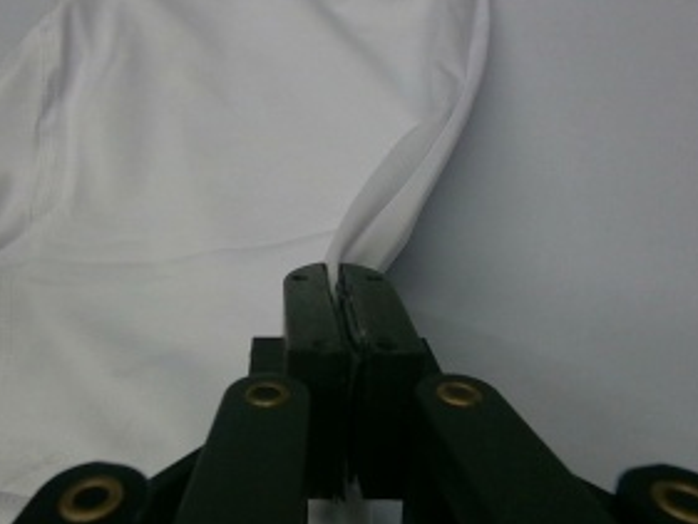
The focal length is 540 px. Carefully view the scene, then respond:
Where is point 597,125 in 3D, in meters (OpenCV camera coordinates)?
(0.072, -0.040, 0.169)

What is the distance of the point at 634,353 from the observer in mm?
132

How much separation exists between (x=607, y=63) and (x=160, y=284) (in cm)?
15.8

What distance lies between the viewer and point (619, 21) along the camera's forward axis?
0.19 meters

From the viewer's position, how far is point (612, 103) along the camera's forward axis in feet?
0.56

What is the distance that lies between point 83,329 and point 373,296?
4.56 inches

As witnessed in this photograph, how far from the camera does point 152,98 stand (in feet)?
0.72

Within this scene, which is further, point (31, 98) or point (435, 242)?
point (31, 98)

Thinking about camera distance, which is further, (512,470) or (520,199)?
(520,199)

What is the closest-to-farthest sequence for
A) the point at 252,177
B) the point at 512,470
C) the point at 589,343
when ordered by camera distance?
the point at 512,470 → the point at 589,343 → the point at 252,177

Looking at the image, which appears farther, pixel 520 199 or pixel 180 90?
pixel 180 90

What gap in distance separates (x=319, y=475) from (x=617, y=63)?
6.39 inches

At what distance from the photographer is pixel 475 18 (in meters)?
0.20

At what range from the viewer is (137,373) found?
0.503ft

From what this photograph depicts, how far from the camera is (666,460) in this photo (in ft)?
0.39

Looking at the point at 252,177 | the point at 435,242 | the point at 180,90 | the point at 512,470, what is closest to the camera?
the point at 512,470

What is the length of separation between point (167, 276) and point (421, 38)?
0.13 m

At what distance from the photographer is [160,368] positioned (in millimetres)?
153

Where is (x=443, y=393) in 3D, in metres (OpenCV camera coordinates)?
(0.013, 0.018, 0.075)

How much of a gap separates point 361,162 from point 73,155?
12.0 cm

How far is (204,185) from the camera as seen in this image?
0.19 meters

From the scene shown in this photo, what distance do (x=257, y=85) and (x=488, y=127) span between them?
89 millimetres

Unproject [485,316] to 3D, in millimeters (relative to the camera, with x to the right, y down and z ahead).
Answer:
(34, 14, 143)
